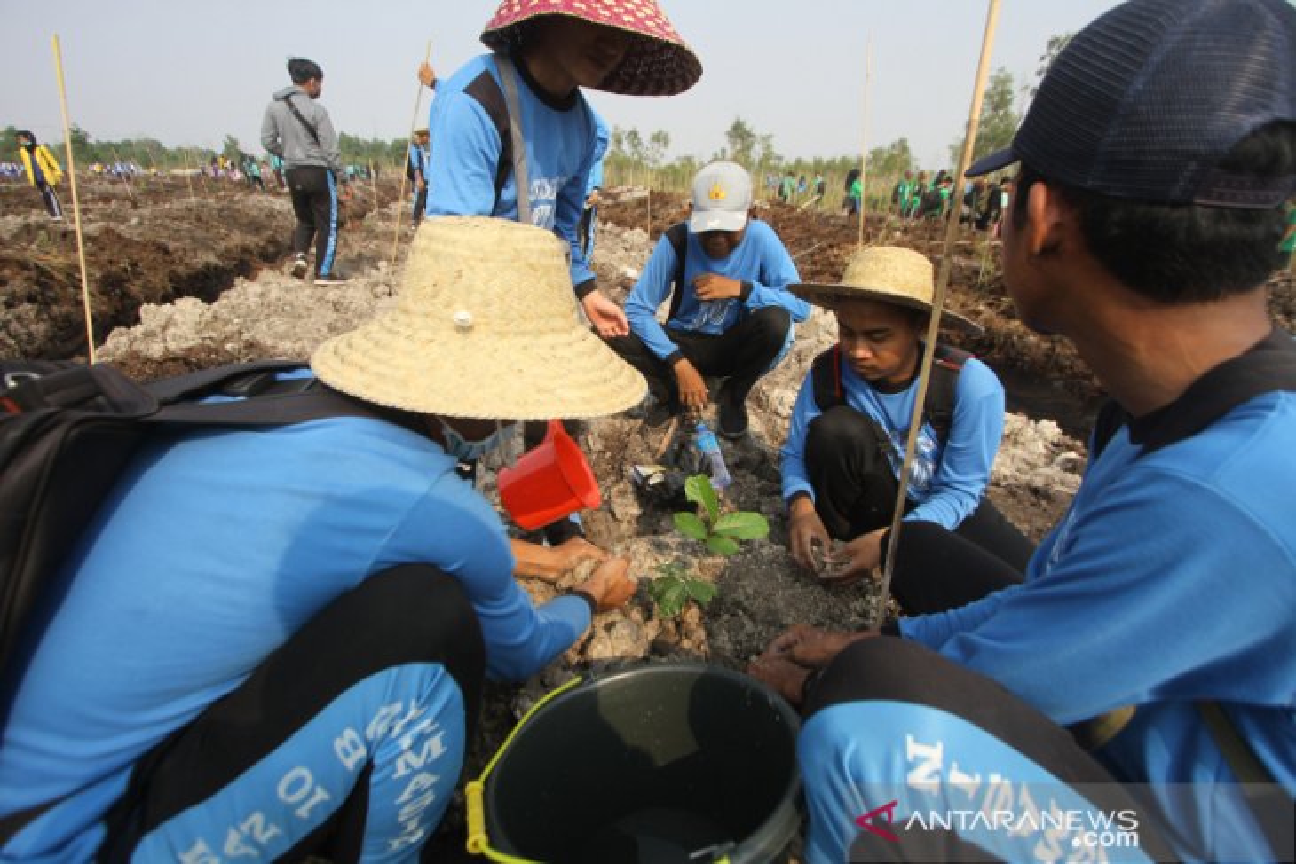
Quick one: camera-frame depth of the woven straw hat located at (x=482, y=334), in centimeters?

106.2 cm

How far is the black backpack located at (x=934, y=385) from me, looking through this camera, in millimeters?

1620 mm

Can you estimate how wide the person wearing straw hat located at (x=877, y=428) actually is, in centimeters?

45.7 cm

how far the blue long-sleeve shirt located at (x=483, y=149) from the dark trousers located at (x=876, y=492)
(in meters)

1.107 m

